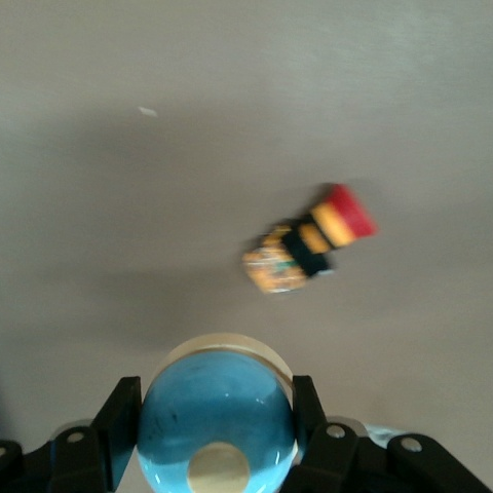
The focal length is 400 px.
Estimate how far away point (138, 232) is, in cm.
26.4
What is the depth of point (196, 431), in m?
0.12
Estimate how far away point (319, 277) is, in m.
0.28
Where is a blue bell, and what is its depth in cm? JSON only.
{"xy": [214, 421], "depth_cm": 12.4}
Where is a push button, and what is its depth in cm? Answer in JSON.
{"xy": [306, 239], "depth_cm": 24.0}
